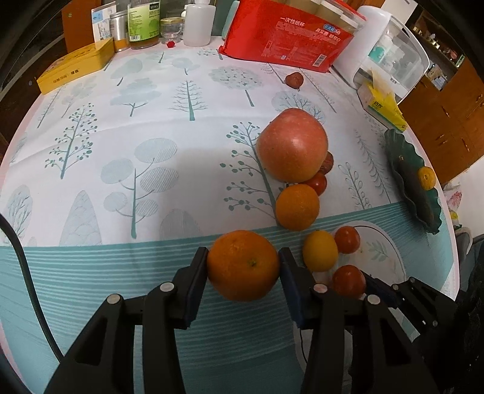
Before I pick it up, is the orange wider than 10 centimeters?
No
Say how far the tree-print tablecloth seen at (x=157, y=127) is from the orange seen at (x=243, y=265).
17.3 centimeters
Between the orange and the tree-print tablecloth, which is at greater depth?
The tree-print tablecloth
